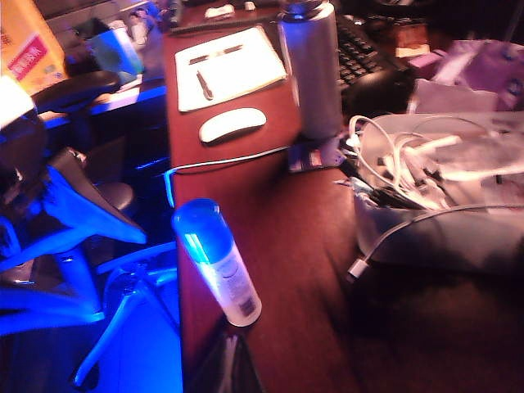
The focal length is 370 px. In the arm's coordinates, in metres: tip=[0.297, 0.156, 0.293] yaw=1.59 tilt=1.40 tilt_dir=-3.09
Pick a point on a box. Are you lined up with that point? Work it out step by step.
Box: at (433, 204)
Spot straight below the gripper: below the picture
Offset right in the picture ≈ 0.128 m
Offset up in the picture ≈ 0.209 m
Picture right, in the arm's axes = (cos(yaw), sin(yaw)) = (cos(1.59), sin(1.59)) = (-0.019, 1.000)
Picture up, in the arm's axes = (-sin(yaw), cos(yaw)) = (-1.000, -0.019)
Move = offset right × picture right + offset up × picture up = 0.128 × (-0.019, 1.000) + 0.209 × (-1.000, -0.019) = (-0.211, 0.124) m
Target = tip + move = (0.297, 0.156) + (-0.211, 0.124) = (0.086, 0.280) m
Distance to move = √((-0.211)² + 0.124²) = 0.245 m
Lined up (within 0.02 m)? 0.245 ≥ 0.02, so no
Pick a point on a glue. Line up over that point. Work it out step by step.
Glue: at (218, 262)
Spot straight below the gripper: below the picture
Offset right in the picture ≈ -0.061 m
Offset up in the picture ≈ 0.141 m
Picture right, in the arm's axes = (cos(yaw), sin(yaw)) = (cos(1.59), sin(1.59)) = (-0.019, 1.000)
Picture up, in the arm's axes = (-sin(yaw), cos(yaw)) = (-1.000, -0.019)
Move = offset right × picture right + offset up × picture up = -0.061 × (-0.019, 1.000) + 0.141 × (-1.000, -0.019) = (-0.140, -0.064) m
Target = tip + move = (0.297, 0.156) + (-0.140, -0.064) = (0.157, 0.092) m
Distance to move = √((-0.140)² + (-0.064)²) = 0.154 m
Lined up to begin with (within 0.02 m)? 0.154 ≥ 0.02, so no
